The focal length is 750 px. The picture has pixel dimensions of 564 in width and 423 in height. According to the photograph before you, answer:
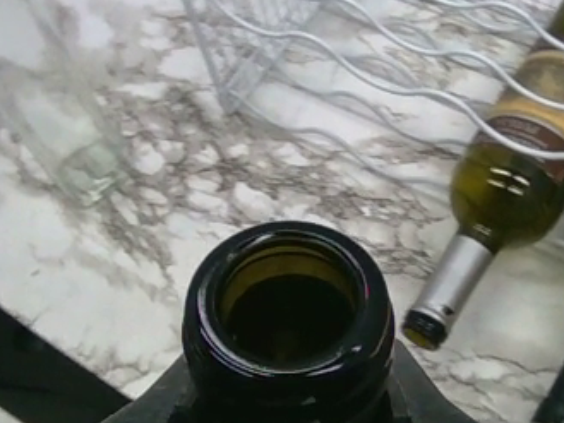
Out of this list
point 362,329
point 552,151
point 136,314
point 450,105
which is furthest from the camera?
point 450,105

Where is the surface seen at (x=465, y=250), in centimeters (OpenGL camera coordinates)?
(11.1, -2.4, -44.3)

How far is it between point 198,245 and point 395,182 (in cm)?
14.9

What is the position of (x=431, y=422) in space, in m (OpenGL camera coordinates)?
(0.020, -0.028, -0.096)

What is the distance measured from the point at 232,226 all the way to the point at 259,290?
1.423ft

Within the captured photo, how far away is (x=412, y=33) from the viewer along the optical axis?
61.0 cm

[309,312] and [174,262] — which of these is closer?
[309,312]

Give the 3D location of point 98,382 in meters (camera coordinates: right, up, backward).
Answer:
(-0.059, -0.055, -0.240)

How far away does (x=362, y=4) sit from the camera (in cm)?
63.4

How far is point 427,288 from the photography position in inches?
17.31

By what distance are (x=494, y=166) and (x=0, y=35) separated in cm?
29.4

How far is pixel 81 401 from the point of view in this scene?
0.769 feet

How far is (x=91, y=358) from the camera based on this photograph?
504mm

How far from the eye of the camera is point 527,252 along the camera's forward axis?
494 mm

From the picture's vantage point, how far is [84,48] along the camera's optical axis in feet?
2.143

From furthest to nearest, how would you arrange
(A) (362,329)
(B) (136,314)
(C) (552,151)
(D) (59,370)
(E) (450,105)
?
(E) (450,105) → (B) (136,314) → (C) (552,151) → (D) (59,370) → (A) (362,329)

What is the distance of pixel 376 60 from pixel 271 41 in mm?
89

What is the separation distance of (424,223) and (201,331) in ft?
1.419

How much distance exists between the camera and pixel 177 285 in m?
0.522

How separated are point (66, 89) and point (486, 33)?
32.9 cm

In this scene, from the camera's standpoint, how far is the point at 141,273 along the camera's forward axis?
532 millimetres

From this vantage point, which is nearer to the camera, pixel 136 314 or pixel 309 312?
pixel 309 312
